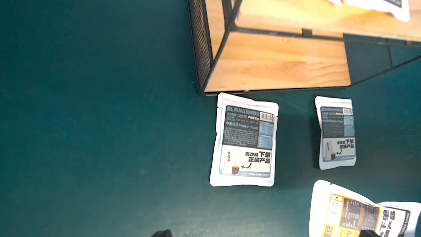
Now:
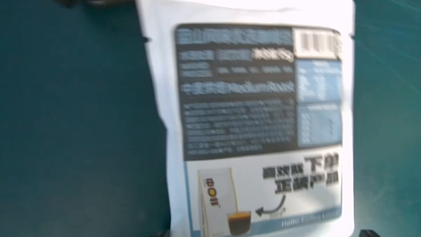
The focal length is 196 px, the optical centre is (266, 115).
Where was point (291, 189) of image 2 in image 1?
[253, 161]
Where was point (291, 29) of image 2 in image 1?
[259, 111]
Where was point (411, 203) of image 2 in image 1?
[298, 179]
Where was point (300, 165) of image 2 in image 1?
[257, 153]
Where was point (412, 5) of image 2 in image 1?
[299, 108]
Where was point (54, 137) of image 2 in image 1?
[184, 130]
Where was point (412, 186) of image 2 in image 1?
[298, 172]
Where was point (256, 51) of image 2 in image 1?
[248, 116]
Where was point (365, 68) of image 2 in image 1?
[282, 126]
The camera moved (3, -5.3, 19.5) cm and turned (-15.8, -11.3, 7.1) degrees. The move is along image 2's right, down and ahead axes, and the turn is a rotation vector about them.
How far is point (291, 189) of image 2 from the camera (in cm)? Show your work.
Same point in image 1: (253, 161)
Lens distortion: small, but non-square pixels can throw off triangulation
Estimated depth ≈ 9.9 cm
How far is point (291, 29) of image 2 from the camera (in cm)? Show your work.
Same point in image 1: (259, 111)
Lens distortion: small, but non-square pixels can throw off triangulation
Estimated depth ≈ 9.3 cm
